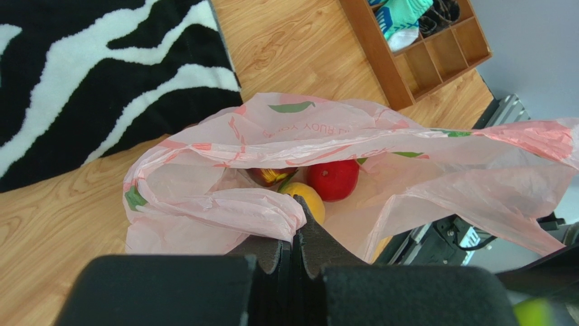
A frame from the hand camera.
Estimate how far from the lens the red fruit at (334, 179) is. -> About 331 millimeters.
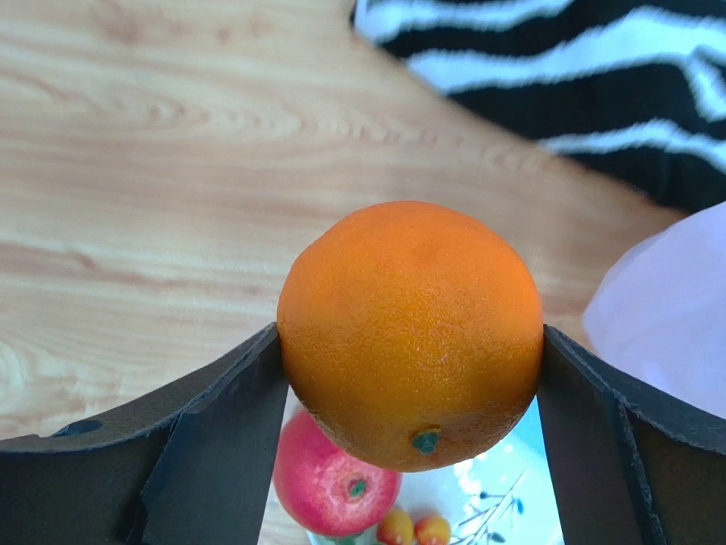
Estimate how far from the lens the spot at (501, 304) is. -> About 116 millimeters.
